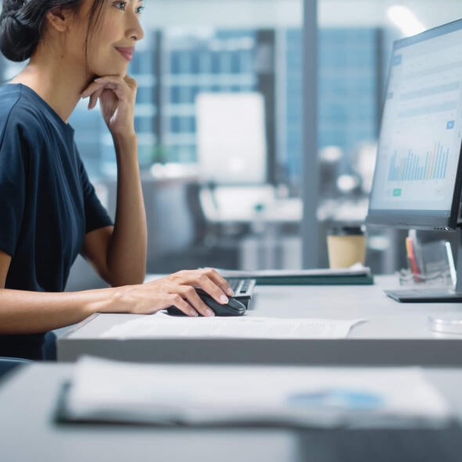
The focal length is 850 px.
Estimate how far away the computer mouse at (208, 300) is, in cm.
139.4
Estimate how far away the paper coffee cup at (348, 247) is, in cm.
221.9
